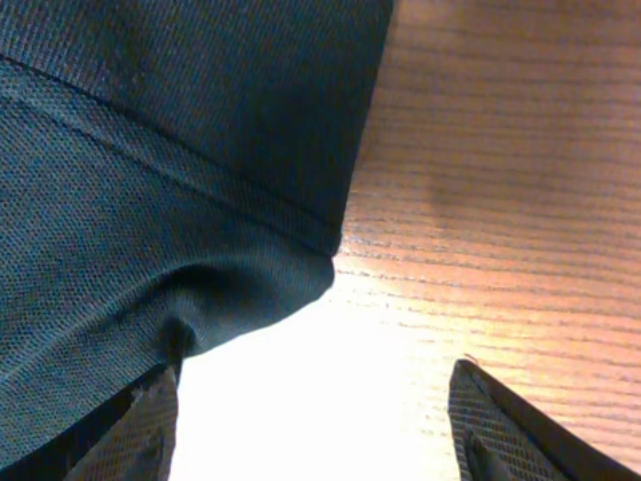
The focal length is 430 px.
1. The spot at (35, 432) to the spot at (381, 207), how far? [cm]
~10.7 cm
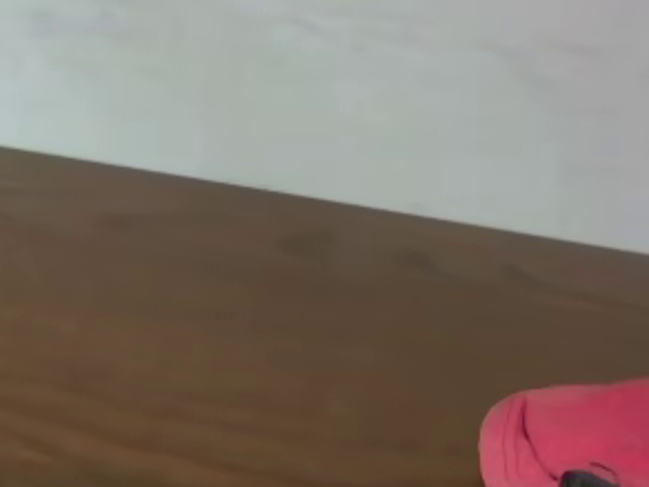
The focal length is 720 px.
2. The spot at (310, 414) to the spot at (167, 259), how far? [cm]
~16.6 cm
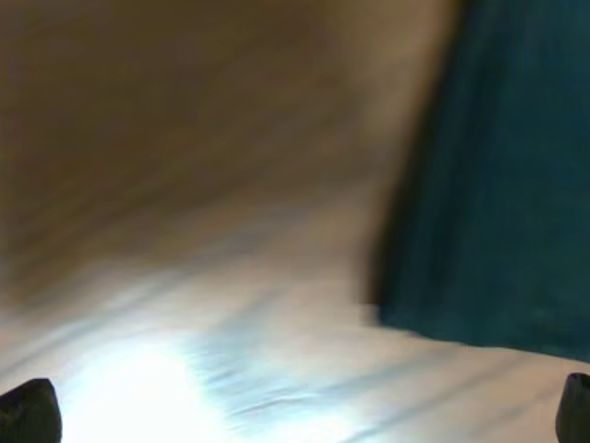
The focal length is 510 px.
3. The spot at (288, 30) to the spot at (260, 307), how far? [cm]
~7.9 cm
